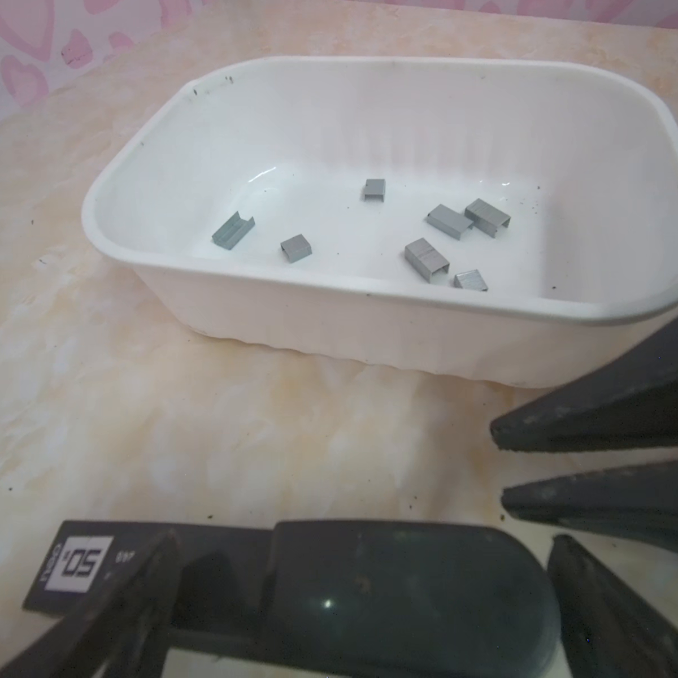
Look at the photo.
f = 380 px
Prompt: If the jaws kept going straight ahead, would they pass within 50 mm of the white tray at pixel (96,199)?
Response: no

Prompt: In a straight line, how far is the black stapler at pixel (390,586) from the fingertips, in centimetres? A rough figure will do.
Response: around 2 cm

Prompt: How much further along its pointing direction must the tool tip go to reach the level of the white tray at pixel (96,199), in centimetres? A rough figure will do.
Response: around 11 cm

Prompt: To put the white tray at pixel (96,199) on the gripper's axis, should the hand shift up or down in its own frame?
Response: up

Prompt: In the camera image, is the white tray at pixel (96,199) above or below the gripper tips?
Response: above

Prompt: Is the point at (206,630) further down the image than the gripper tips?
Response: yes

